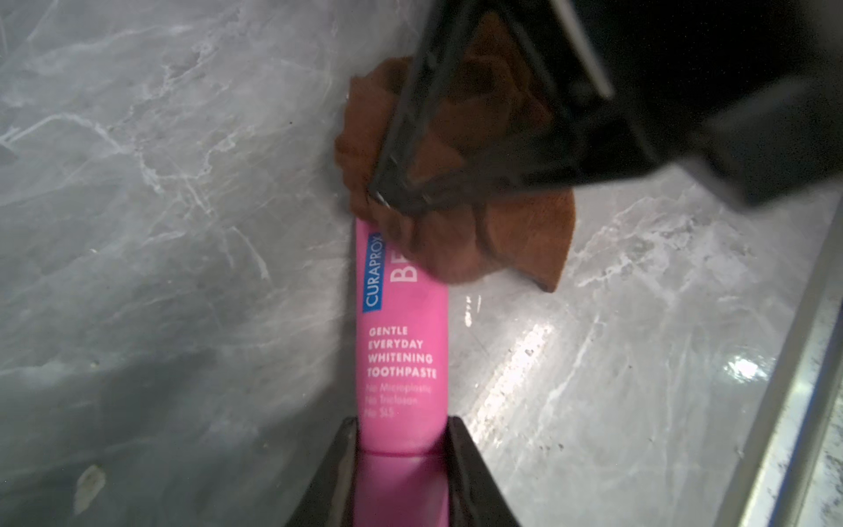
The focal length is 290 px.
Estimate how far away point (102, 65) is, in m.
0.140
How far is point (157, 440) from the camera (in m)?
0.106
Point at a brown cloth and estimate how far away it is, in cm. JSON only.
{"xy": [516, 233], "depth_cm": 11.8}
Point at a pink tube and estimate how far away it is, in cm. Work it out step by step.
Position in the image: (402, 301)
Opposite edges: (356, 373), (447, 373)
Apparent span = 447 - 356 = 91 px
Actual span: about 3.0 cm
Depth = focal length * actual span / apparent span = 290 * 3.0 / 91 = 9.6 cm
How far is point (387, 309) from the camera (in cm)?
10.1
